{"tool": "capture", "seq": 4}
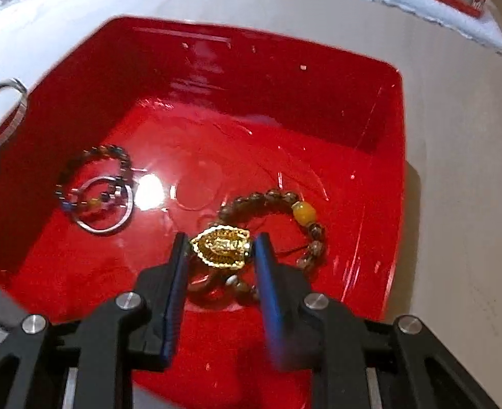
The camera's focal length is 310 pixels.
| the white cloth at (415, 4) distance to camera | 38.1 cm |
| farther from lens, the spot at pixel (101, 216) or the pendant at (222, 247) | The spot at pixel (101, 216) |
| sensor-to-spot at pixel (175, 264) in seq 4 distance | 9.9 cm |
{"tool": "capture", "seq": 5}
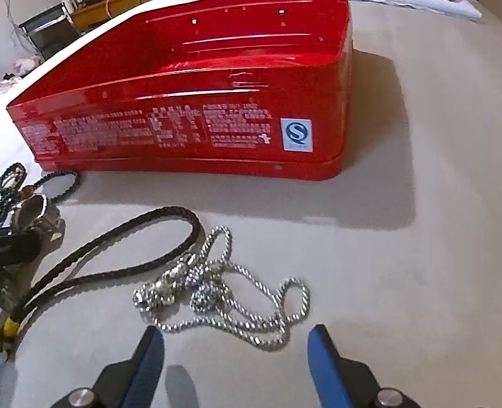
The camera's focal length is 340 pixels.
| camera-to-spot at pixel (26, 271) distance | 17.0 cm |
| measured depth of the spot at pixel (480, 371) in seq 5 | 9.8 cm |
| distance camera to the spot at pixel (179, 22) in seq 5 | 35.4 cm |
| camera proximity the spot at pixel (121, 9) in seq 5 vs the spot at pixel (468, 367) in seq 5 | The spot at pixel (468, 367) in seq 5 |
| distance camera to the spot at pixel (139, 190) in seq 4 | 21.5 cm |
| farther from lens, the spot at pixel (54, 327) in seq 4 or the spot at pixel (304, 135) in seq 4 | The spot at pixel (304, 135) in seq 4 |
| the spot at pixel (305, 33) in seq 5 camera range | 32.5 cm |
